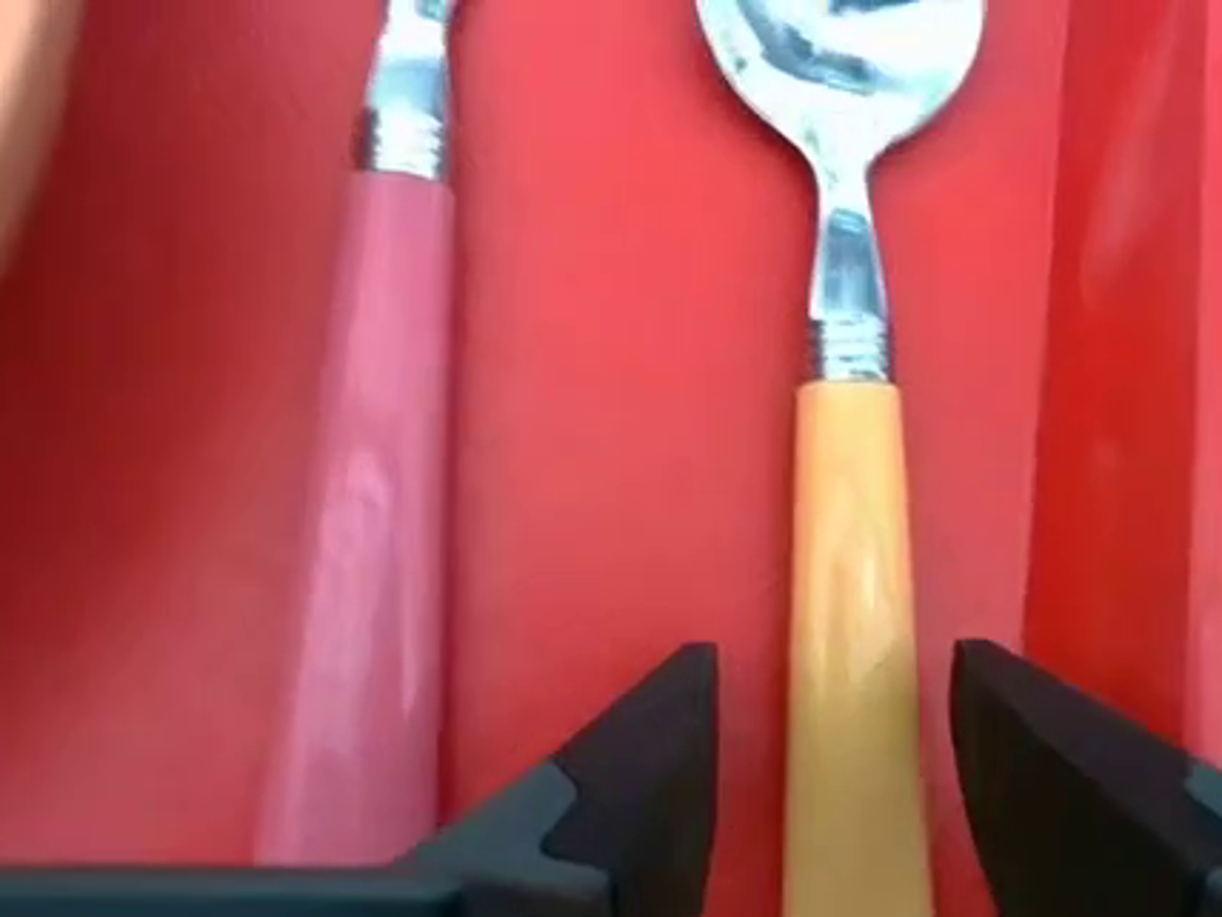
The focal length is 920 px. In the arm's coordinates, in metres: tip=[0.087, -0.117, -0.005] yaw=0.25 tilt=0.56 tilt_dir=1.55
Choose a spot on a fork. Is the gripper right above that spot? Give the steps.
Fork: at (366, 429)
Where the gripper would land: (830, 672)
Offset right in the image ≈ -0.052 m
Offset up in the image ≈ 0.026 m
Image right, in the arm's axes = (cos(yaw), sin(yaw)) = (cos(0.25), sin(0.25)) = (0.969, 0.247)
Image up, in the arm's axes = (-sin(yaw), cos(yaw)) = (-0.247, 0.969)
Move = offset right × image right + offset up × image up = -0.052 × (0.969, 0.247) + 0.026 × (-0.247, 0.969) = (-0.057, 0.012) m
New position = tip + move = (0.087, -0.117) + (-0.057, 0.012) = (0.030, -0.105) m
Distance to move = √((-0.057)² + 0.012²) = 0.058 m
Lined up (within 0.02 m)? 0.058 ≥ 0.02, so no
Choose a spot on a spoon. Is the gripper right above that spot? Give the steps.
Spoon: at (840, 429)
Where the gripper would land: (830, 672)
Offset right in the image ≈ 0.001 m
Offset up in the image ≈ 0.029 m
Image right, in the arm's axes = (cos(yaw), sin(yaw)) = (cos(0.25), sin(0.25)) = (0.969, 0.247)
Image up, in the arm's axes = (-sin(yaw), cos(yaw)) = (-0.247, 0.969)
Move = offset right × image right + offset up × image up = 0.001 × (0.969, 0.247) + 0.029 × (-0.247, 0.969) = (-0.006, 0.028) m
New position = tip + move = (0.087, -0.117) + (-0.006, 0.028) = (0.081, -0.089) m
Distance to move = √((-0.006)² + 0.028²) = 0.029 m
Lined up (within 0.02 m)? 0.029 ≥ 0.02, so no
